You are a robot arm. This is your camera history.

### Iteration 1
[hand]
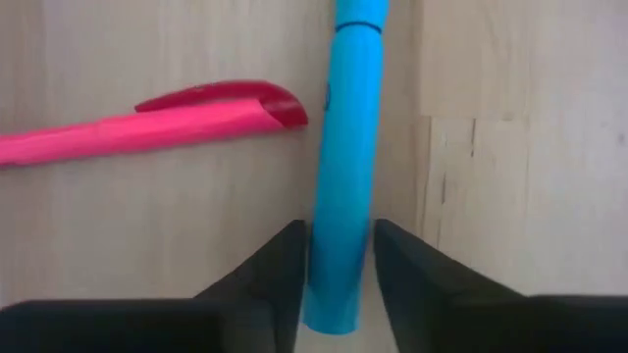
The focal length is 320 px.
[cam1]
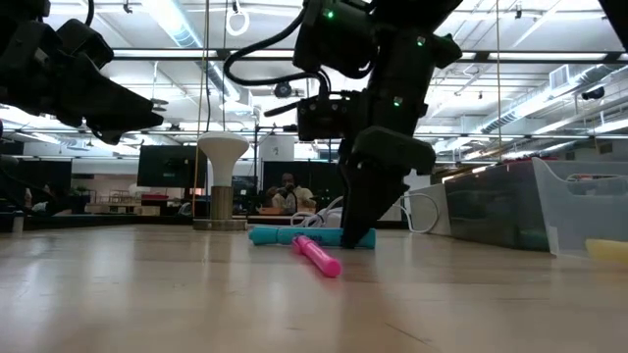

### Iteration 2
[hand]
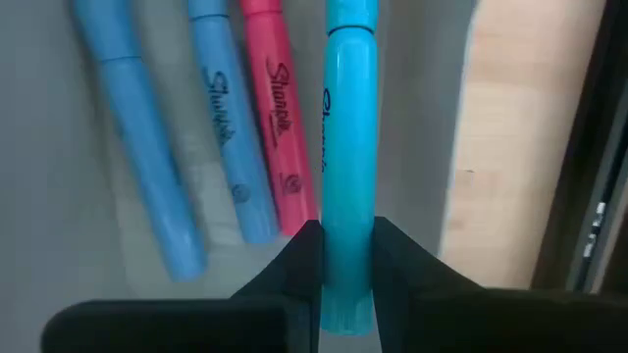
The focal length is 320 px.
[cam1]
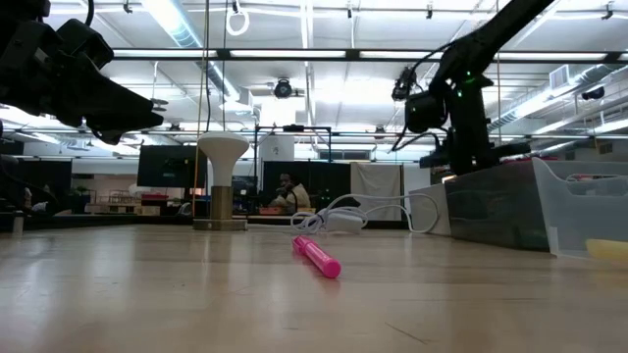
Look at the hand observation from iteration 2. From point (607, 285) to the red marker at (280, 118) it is 0.23 metres.
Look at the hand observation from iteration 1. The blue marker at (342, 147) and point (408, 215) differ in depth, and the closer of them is the blue marker at (342, 147).

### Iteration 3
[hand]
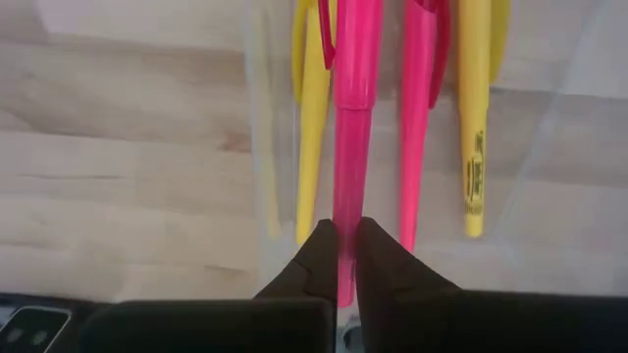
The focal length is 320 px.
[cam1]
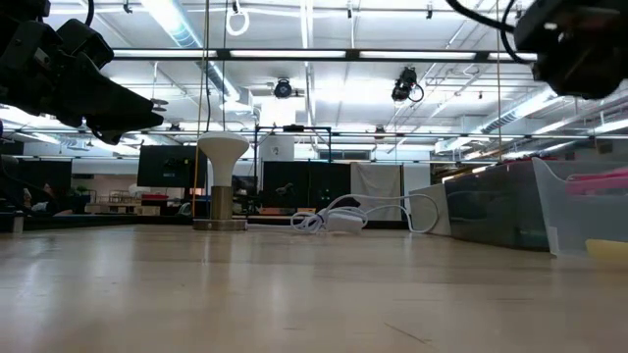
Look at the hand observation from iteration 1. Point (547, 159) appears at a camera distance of 0.12 metres.
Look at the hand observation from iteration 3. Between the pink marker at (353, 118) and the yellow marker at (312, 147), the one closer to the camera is the pink marker.
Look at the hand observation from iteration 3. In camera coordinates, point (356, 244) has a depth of 0.09 metres.
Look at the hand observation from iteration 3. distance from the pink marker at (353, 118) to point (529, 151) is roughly 0.12 metres
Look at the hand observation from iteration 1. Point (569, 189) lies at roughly 0.12 metres from the camera.
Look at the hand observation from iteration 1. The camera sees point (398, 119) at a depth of 0.11 metres.
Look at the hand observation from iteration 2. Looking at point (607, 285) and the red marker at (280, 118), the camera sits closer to the red marker at (280, 118).
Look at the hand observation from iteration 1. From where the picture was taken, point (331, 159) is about 0.09 metres away.
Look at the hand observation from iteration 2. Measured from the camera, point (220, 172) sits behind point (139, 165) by 0.02 metres.
